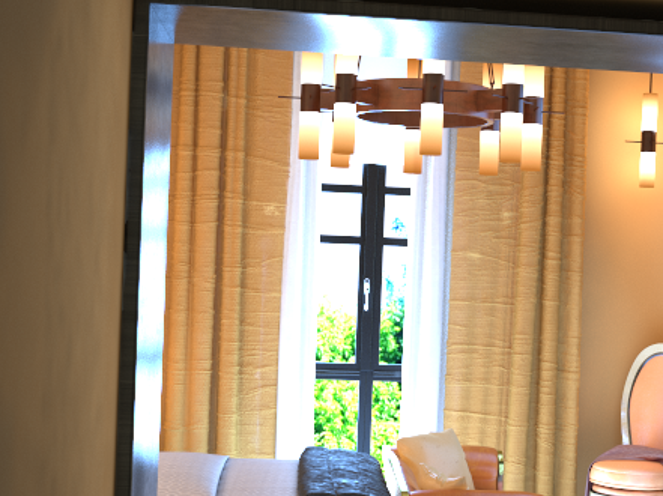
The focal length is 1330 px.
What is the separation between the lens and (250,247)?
7464mm

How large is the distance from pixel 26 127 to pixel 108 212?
90 centimetres

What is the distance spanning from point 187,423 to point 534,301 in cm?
203

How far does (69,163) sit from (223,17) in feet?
3.37

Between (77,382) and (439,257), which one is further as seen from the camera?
(439,257)

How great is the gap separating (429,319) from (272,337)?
872 millimetres

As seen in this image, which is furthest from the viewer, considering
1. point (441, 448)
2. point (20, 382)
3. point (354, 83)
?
point (441, 448)

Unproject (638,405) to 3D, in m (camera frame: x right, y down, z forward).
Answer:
(1.74, 0.90, 7.45)

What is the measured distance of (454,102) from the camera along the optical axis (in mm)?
5461

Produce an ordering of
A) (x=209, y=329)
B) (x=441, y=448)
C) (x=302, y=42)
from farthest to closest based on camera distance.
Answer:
(x=209, y=329), (x=441, y=448), (x=302, y=42)

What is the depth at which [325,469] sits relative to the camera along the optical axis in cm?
581

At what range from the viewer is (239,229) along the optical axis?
7.40 metres

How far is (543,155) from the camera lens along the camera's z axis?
7426mm

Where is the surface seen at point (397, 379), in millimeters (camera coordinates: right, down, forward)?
(392, 778, 7870)

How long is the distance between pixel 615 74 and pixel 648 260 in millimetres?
1104

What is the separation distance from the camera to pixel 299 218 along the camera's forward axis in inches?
294

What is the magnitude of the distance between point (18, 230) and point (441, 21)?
5.03 ft

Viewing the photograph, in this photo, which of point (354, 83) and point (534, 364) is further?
point (534, 364)

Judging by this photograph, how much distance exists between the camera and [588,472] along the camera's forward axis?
716 cm

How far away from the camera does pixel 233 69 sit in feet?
24.4

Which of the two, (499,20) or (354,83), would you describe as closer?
(499,20)

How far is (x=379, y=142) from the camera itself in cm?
786

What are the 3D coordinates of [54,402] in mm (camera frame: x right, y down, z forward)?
(-505, 285, 2524)
